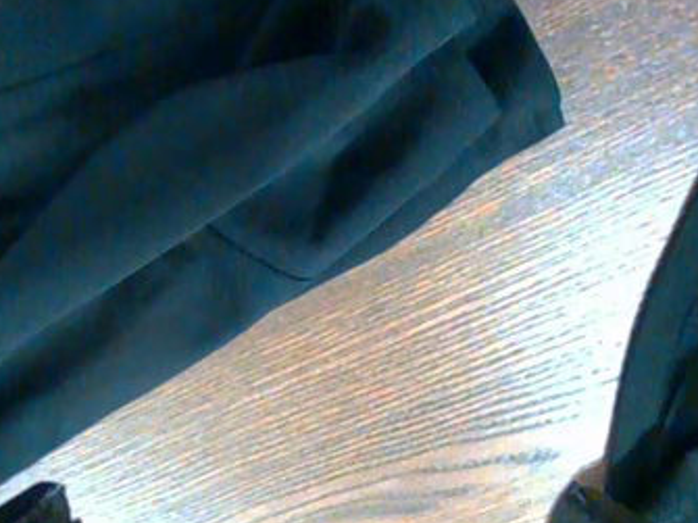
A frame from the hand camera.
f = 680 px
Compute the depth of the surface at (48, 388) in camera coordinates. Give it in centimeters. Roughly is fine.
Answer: 25 centimeters
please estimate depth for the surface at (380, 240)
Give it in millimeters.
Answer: 226 millimeters
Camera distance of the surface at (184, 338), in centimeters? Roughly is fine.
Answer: 24 centimeters
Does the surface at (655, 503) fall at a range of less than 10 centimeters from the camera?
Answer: no
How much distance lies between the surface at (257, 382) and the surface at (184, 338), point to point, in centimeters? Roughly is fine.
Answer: 3 centimeters
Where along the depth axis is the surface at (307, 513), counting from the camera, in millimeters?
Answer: 257 millimeters
